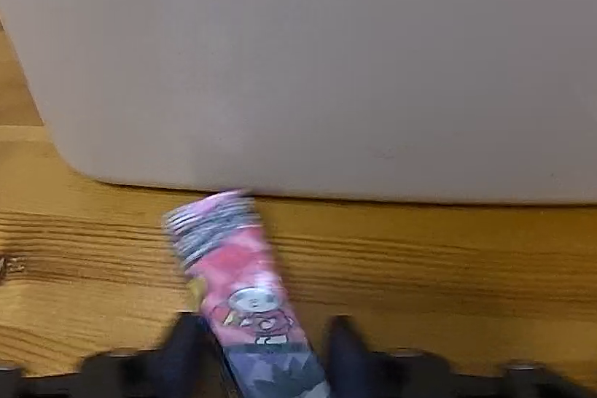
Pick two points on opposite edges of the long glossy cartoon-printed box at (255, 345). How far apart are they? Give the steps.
True size ≈ 2.2 cm
Edge pixels: (223, 358), (300, 327)
Size in the image = √((300 − 223)² + (358 − 327)²) = 83 px
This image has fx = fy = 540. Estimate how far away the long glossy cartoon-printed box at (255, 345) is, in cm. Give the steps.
Distance from the camera = focal length × true size / size in the image = 540 × 2.2 / 83 = 14.3 cm
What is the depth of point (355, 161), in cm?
17.4
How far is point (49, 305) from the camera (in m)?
0.176
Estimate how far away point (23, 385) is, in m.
0.088
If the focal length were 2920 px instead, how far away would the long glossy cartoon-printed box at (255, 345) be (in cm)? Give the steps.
Distance from the camera = focal length × true size / size in the image = 2920 × 2.2 / 83 = 77.4 cm
